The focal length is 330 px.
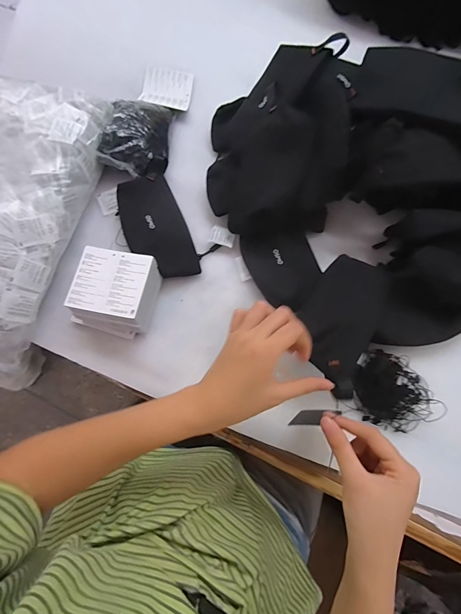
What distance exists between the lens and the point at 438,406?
0.42 metres

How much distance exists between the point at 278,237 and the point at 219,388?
28.6cm

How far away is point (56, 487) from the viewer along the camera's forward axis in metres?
0.30

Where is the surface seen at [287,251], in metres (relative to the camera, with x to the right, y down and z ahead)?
(0.088, -0.085, 0.502)

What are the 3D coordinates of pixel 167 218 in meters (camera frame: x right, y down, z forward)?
(-0.097, -0.138, 0.506)

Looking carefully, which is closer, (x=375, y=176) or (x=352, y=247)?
(x=375, y=176)

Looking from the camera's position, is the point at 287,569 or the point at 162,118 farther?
the point at 162,118

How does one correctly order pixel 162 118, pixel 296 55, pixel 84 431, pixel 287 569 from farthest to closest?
pixel 162 118 → pixel 296 55 → pixel 287 569 → pixel 84 431

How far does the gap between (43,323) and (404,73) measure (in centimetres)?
60.9

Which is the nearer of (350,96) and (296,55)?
(350,96)

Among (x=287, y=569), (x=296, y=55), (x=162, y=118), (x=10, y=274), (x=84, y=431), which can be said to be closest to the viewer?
(x=84, y=431)

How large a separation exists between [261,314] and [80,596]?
253mm

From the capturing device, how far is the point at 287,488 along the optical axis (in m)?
0.48

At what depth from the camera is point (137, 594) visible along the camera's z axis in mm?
244

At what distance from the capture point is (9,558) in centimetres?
23.2

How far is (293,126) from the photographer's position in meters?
0.45

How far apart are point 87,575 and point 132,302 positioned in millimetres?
278

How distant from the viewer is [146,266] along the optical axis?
438mm

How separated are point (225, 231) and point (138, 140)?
0.21 meters

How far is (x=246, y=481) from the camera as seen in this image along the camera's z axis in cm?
44.4

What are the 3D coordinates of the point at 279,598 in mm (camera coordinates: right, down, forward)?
(54, 324, 363)

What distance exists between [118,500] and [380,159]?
518 millimetres

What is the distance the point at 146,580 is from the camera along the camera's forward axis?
0.864 ft
